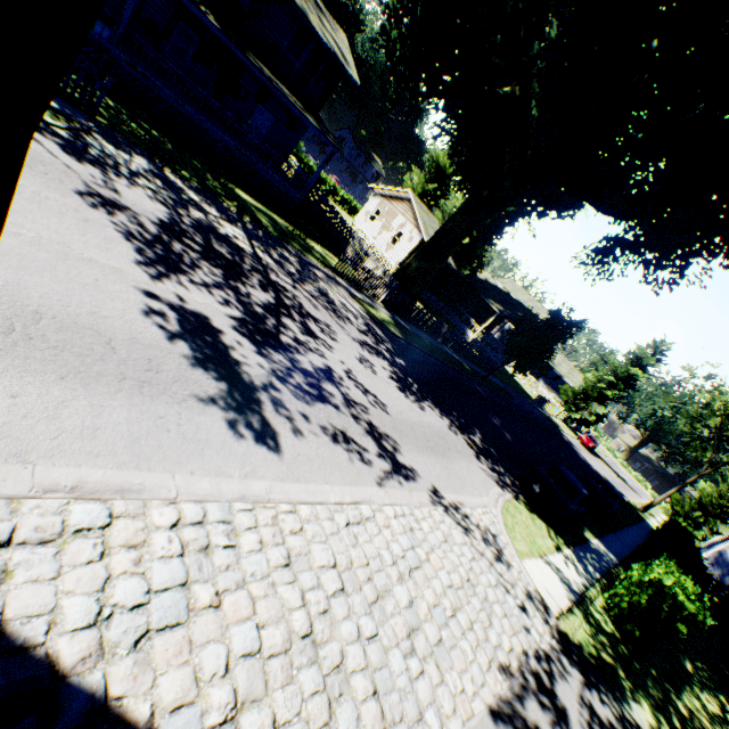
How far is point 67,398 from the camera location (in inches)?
169

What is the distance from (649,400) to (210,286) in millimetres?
87741

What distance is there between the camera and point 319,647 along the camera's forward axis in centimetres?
421

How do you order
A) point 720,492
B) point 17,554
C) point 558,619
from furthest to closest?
point 720,492
point 558,619
point 17,554

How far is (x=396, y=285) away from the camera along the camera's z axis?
2052cm

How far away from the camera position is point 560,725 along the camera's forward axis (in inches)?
245

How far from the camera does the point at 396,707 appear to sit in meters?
4.38

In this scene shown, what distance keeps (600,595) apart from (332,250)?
20.8 meters

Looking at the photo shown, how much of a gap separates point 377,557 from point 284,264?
10.9 meters

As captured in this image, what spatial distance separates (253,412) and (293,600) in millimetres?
3055

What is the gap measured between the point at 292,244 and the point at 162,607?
1574 cm

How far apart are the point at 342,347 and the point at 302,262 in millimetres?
5822

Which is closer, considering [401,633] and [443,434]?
[401,633]

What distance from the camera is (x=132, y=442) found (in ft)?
14.6

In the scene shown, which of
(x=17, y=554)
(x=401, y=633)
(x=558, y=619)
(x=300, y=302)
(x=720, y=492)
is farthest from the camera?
(x=720, y=492)

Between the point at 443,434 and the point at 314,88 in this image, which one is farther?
the point at 314,88

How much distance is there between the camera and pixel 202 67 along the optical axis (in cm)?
1989

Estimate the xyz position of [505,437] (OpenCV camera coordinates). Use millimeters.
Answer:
(7327, 3827, 18984)

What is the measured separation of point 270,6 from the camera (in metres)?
19.3

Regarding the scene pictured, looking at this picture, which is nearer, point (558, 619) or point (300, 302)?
point (558, 619)

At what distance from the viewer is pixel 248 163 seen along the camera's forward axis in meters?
19.6

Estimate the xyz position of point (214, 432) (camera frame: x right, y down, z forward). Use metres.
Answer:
(-2.25, 1.02, 5.47)

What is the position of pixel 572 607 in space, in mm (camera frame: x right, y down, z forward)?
(5498, 6432, 9641)
